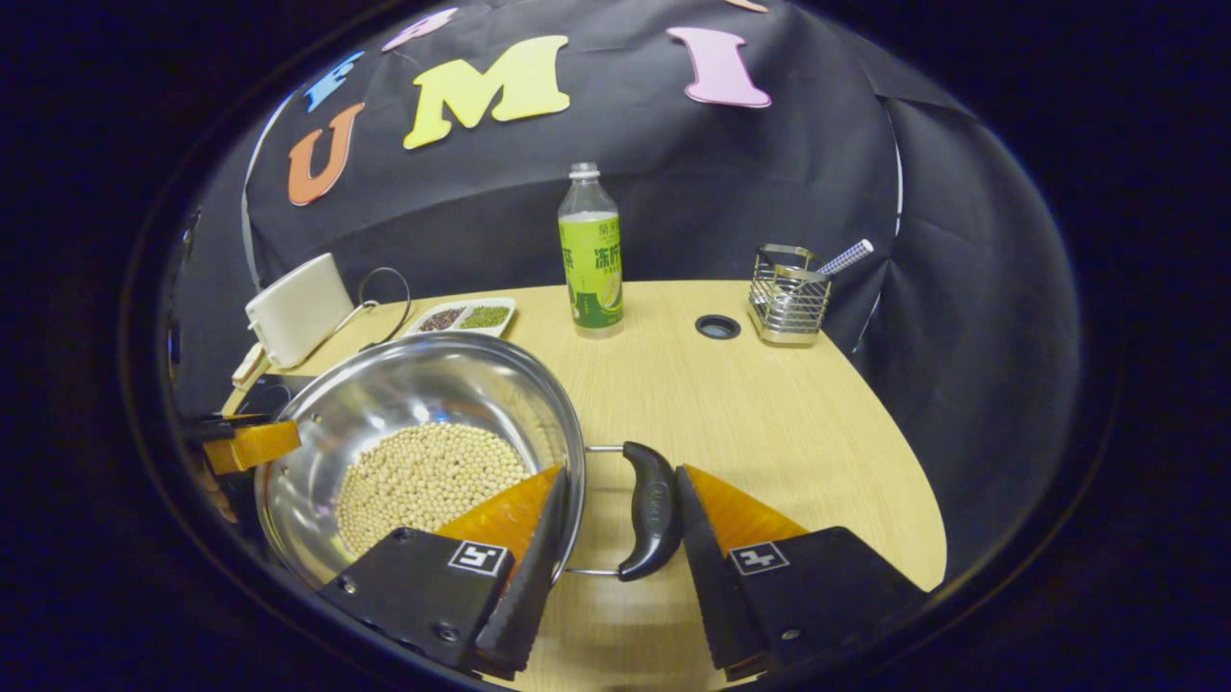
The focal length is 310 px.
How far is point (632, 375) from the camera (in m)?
0.300
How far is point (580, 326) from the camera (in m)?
0.355
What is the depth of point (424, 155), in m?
0.409
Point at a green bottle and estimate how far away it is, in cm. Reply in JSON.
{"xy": [588, 210], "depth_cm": 27.4}
